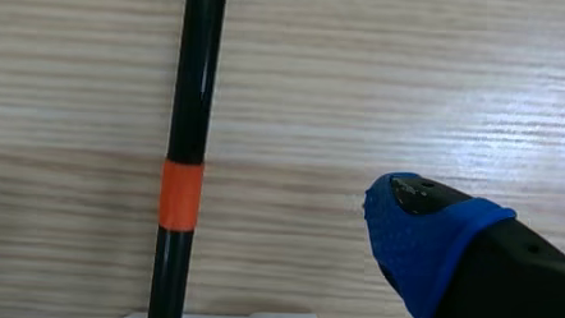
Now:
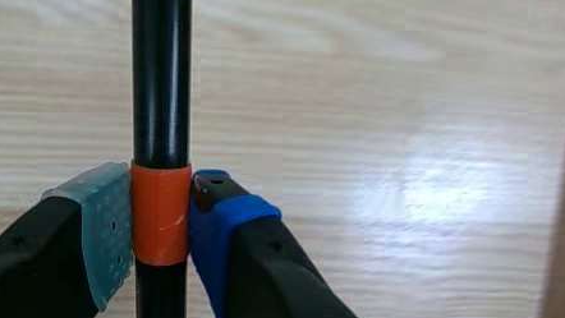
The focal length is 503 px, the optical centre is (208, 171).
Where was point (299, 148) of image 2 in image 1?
[502, 93]
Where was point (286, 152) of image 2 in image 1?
[485, 98]
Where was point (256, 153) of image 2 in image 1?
[445, 98]
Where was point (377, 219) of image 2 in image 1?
out of view
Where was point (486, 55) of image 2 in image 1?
out of view
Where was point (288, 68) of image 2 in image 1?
out of view
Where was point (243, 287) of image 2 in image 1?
on the gripper
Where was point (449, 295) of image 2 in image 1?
out of view
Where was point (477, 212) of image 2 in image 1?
out of view
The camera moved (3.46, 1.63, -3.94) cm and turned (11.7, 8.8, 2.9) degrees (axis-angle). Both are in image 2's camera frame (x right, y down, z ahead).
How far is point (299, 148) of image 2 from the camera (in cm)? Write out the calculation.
Same point in image 1: (502, 93)
Lens distortion: small
With the camera's turn undone = (502, 93) rotated by (-11.7, -8.8, -2.9) degrees = (402, 187)
Shift in x = 402 - 299 = 103 px
Pixels from centre = 402 - 208 = 194 px
Depth = (focal length * move right - pixels from centre * move ahead) / shift = (503 * 3.46 - 194 * (-3.94)) / 103 = (1740.38 - (-764.36)) / 103 = 2504.74 / 103 = 24.3 cm
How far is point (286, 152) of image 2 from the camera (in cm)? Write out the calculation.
Same point in image 1: (485, 98)
Lens distortion: small
With the camera's turn undone = (485, 98) rotated by (-11.7, -8.8, -2.9) degrees = (388, 192)
Shift in x = 388 - 286 = 102 px
Pixels from centre = 388 - 208 = 180 px
Depth = (focal length * move right - pixels from centre * move ahead) / shift = (503 * 3.46 - 180 * (-3.94)) / 102 = (1740.38 - (-709.2)) / 102 = 2449.58 / 102 = 24.0 cm
